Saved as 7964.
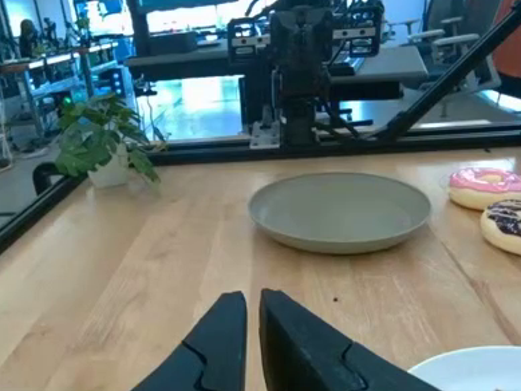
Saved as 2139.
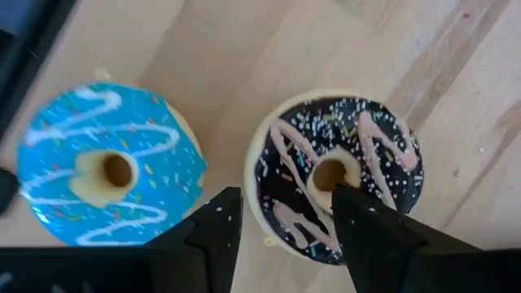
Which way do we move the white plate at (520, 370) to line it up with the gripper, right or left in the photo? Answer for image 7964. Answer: left
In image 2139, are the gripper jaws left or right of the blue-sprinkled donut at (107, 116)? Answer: right
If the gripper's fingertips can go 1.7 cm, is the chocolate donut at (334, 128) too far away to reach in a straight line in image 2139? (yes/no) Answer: yes
